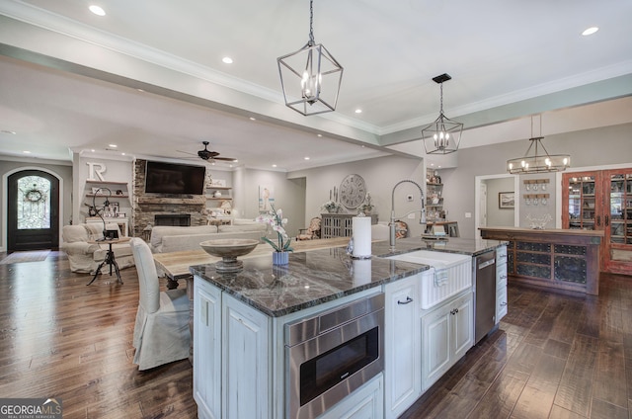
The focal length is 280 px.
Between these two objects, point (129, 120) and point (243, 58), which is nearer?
point (243, 58)

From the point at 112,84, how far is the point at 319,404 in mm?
3818

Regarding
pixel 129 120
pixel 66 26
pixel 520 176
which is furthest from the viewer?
pixel 520 176

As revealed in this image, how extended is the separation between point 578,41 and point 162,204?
8.71 meters

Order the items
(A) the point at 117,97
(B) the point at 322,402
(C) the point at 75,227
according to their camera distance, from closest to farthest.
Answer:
(B) the point at 322,402
(A) the point at 117,97
(C) the point at 75,227

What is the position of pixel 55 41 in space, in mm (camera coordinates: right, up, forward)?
(-2037, 1310, 2178)

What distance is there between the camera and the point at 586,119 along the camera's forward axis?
217 inches

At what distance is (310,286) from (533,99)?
3814 millimetres

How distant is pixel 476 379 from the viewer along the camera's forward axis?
216 cm

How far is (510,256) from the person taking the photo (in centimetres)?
491

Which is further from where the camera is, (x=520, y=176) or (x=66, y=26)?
(x=520, y=176)

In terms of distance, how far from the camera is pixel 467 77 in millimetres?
3141

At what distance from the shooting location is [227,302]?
1.40 meters

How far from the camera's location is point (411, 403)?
1781mm

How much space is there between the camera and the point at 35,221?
8.15 m

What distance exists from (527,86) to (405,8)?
90.7 inches

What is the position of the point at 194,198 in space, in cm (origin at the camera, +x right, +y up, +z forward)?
(-368, 34, 840)

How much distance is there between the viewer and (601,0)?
202 centimetres

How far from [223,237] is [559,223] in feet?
23.3

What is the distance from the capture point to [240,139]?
19.0 feet

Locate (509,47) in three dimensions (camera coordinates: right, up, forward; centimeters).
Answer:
(180, 150, 259)

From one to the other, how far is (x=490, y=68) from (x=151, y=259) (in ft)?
12.4

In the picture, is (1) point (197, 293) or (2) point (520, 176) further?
(2) point (520, 176)
